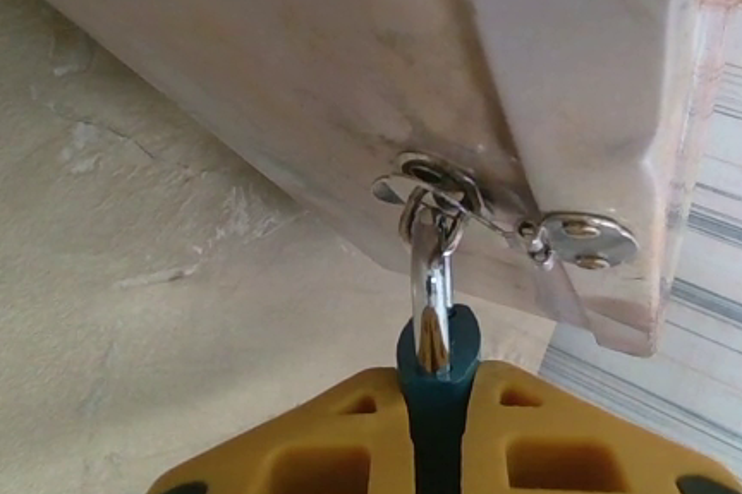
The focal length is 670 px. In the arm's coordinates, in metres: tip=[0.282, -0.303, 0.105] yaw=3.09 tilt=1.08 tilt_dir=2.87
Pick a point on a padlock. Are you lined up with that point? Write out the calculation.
Padlock: at (437, 369)
Where the gripper would land if lowered straight down: (37, 198)
Error right in the picture: about -0.003 m
Error up in the picture: about 0.013 m (measured parallel to the ground, though from here the point appears below the landing spot)
Picture right, in the arm's axes = (cos(yaw), sin(yaw)) = (cos(3.09), sin(3.09)) = (-0.999, 0.052)
Picture up, in the arm's axes = (-sin(yaw), cos(yaw)) = (-0.052, -0.999)
Move = error right * picture right + error up * picture up = -0.003 * (-0.999, 0.052) + 0.013 * (-0.052, -0.999) = (0.002, -0.013) m
Target = tip + move = (0.282, -0.303) + (0.002, -0.013) = (0.284, -0.316) m
Distance to move = sqrt(0.002^2 + (-0.013)^2) = 0.013 m
Lined up (within 0.02 m)? 0.013 < 0.02, so yes
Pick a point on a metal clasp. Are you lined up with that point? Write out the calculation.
Metal clasp: at (454, 199)
Where the gripper would land if lowered straight down: (37, 198)
Error right in the picture: about 0.011 m
Error up in the picture: about 0.029 m
Picture right, in the arm's axes = (cos(yaw), sin(yaw)) = (cos(3.09), sin(3.09)) = (-0.999, 0.052)
Picture up, in the arm's axes = (-sin(yaw), cos(yaw)) = (-0.052, -0.999)
Move = error right * picture right + error up * picture up = 0.011 * (-0.999, 0.052) + 0.029 * (-0.052, -0.999) = (-0.012, -0.028) m
Target = tip + move = (0.282, -0.303) + (-0.012, -0.028) = (0.270, -0.331) m
Distance to move = sqrt((-0.012)^2 + (-0.028)^2) = 0.030 m
Lined up (within 0.02 m)? 0.030 >= 0.02, so no
